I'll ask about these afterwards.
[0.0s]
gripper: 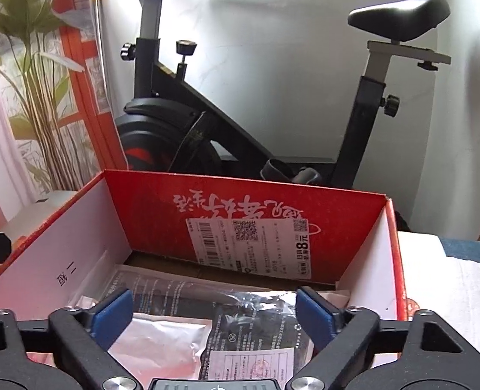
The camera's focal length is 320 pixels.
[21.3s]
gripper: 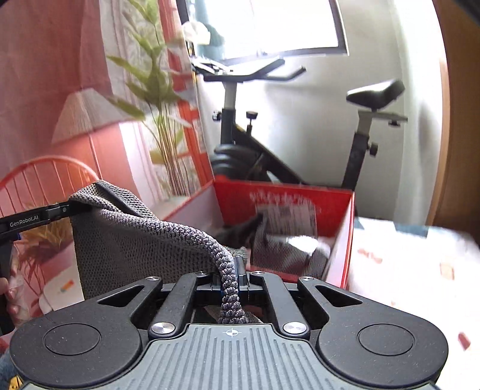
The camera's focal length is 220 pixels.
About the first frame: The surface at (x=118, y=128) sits 891 mm from the camera.
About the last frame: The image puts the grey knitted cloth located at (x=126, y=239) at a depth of 152 mm.
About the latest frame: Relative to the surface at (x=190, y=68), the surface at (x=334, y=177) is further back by 321 mm.
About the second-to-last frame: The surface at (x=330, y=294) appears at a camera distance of 252 mm.
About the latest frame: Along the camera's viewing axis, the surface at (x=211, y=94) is 1192 mm out.
